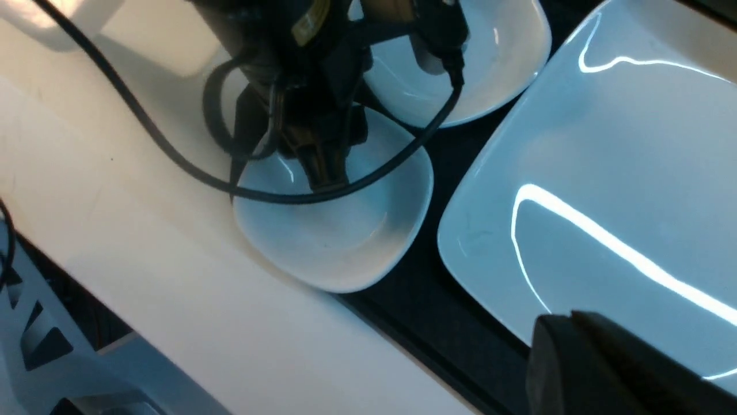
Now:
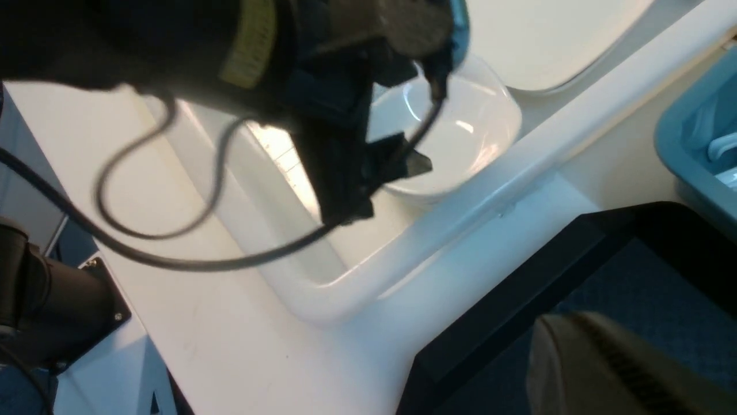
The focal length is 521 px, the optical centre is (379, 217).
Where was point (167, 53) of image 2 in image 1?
moved
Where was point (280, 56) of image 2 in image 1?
moved
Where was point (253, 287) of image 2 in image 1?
[60, 102]
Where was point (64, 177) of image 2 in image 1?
out of view
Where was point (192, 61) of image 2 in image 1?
moved
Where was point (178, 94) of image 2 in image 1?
moved
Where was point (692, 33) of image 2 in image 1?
out of view
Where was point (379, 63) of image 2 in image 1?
moved
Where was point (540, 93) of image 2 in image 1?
out of view
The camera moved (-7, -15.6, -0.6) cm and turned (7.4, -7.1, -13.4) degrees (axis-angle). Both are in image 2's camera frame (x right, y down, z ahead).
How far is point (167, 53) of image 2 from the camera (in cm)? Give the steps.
Same point in image 1: it moved, so can't triangulate
Estimated depth ≈ 19.9 cm
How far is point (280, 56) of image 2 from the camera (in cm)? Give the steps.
Same point in image 1: it moved, so can't triangulate
Estimated depth ≈ 23.2 cm
